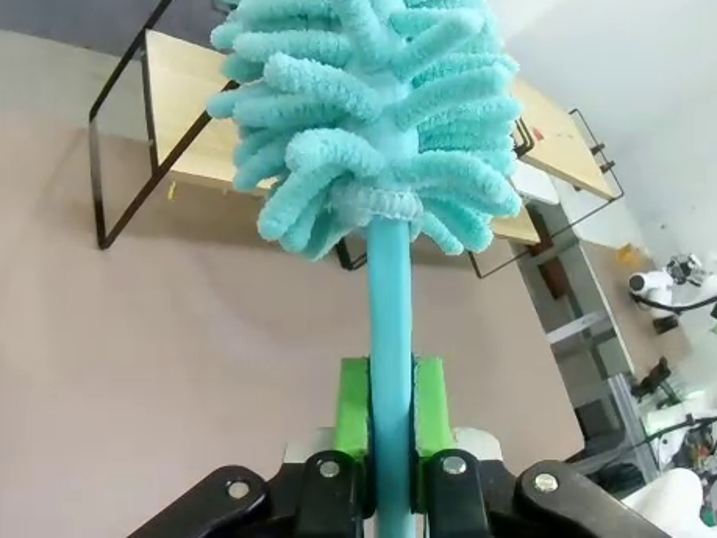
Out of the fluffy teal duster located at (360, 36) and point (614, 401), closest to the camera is the fluffy teal duster located at (360, 36).
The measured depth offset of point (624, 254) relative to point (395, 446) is 2441 millimetres.
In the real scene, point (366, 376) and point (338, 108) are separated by 68 millimetres, point to point.
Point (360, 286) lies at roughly 917 millimetres from the camera.
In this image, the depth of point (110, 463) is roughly 517 millimetres.
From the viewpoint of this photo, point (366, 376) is 146 millimetres away.
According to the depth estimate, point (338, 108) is 129 millimetres from the camera.
